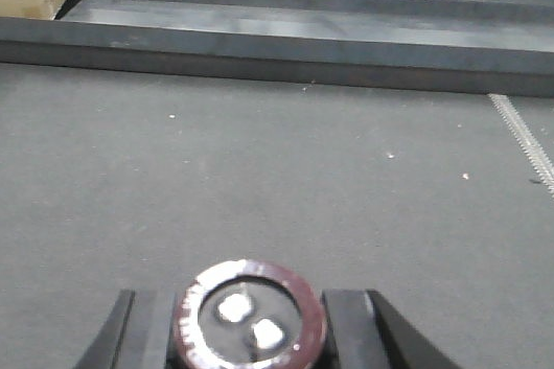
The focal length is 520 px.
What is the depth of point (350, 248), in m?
0.563
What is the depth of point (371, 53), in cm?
77.8
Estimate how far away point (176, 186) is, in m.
0.624
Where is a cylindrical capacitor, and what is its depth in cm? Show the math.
Location: (250, 320)
Edges: (179, 358), (318, 358)
Size in pixels = 318 - 179 = 139 px
Real size: about 2.4 cm
Distance = focal length * real size / size in pixels = 520 * 2.4 / 139 = 9.0 cm
